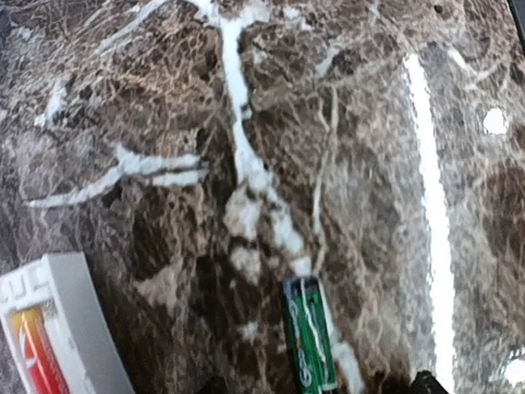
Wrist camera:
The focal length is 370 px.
[request] Would a block dropped immediately to the image-left of the dark green battery @ x=307, y=330 crowd the space between the dark green battery @ x=307, y=330 and the red battery @ x=29, y=321?
[reply] Yes.
[request] If the dark green battery @ x=307, y=330 got shoved toward the red battery @ x=29, y=321, would it move to the right from the camera's view?
[reply] No.
